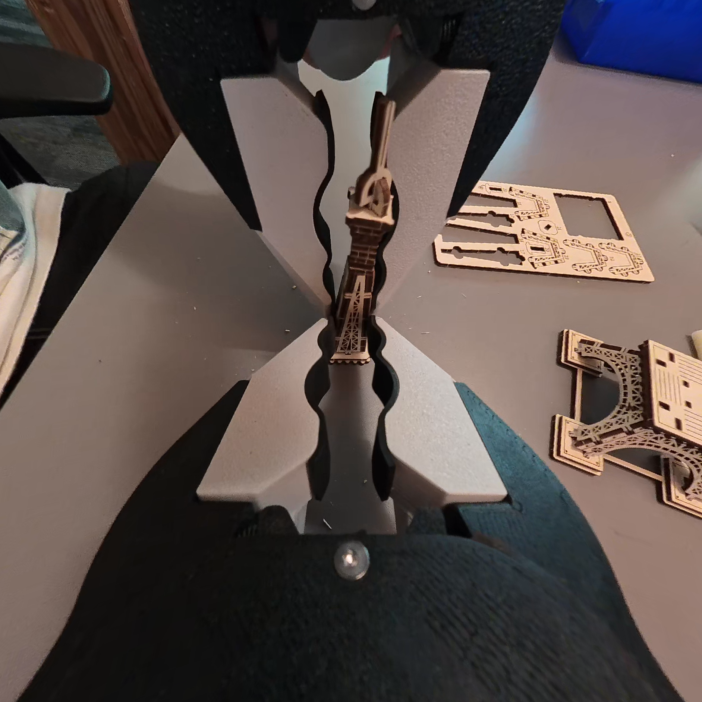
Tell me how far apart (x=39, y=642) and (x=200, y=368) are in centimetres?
11.5

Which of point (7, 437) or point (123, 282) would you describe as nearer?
point (7, 437)

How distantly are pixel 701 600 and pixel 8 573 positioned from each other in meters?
0.301

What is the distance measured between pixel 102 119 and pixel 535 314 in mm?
983

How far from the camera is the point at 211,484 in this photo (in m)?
0.065

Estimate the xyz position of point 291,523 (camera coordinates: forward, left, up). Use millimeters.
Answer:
(57, 11, -33)

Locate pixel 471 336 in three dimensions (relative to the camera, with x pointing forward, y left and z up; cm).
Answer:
(18.7, -7.5, 0.9)

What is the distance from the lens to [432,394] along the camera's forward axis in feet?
0.293

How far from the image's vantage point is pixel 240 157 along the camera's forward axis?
0.277 feet

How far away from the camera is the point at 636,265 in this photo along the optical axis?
225 mm

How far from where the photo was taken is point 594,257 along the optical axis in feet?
0.734

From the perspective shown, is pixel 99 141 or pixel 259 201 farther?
pixel 99 141

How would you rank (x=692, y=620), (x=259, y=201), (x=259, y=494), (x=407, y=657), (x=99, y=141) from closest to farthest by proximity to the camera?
(x=407, y=657)
(x=259, y=494)
(x=259, y=201)
(x=692, y=620)
(x=99, y=141)

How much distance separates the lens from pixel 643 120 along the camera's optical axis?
32.0 centimetres

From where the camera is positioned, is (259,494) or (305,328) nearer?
(259,494)

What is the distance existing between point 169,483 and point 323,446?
3.4 centimetres

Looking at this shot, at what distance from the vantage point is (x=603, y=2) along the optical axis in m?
0.311

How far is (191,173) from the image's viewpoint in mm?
218

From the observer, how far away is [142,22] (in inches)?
2.46

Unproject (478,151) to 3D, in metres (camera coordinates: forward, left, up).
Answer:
(0.089, -0.038, 0.059)

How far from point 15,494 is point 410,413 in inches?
6.78

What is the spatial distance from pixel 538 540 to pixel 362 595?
35 mm

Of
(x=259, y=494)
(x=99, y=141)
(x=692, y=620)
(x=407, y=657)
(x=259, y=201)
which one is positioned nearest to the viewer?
(x=407, y=657)
